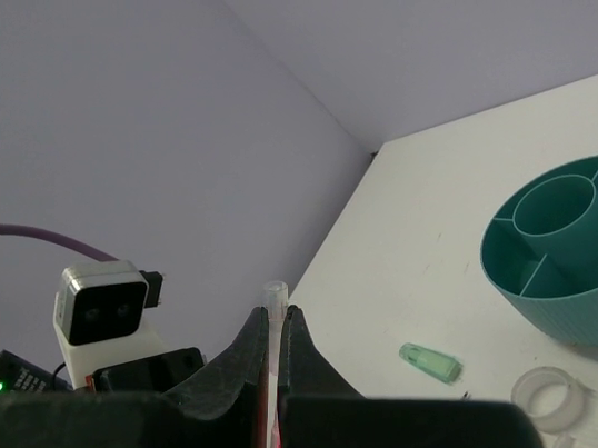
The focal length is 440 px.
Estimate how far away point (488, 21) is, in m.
0.59
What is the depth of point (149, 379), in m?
0.24
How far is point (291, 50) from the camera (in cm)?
84.4
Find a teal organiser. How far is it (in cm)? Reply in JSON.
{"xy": [560, 247], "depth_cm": 33.4}
